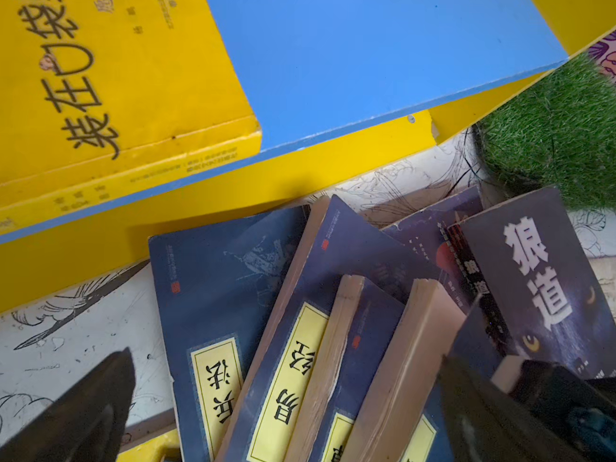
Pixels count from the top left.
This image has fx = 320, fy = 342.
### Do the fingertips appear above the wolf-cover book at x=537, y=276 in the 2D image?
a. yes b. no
b

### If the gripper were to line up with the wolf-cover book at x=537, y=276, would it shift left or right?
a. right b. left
a

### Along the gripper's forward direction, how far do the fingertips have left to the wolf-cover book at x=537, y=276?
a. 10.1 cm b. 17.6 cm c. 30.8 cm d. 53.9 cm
b

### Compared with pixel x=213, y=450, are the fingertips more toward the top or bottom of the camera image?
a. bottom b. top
b

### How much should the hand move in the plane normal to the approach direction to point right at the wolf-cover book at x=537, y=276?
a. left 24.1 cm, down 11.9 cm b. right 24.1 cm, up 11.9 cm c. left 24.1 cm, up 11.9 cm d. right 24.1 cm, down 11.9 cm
d

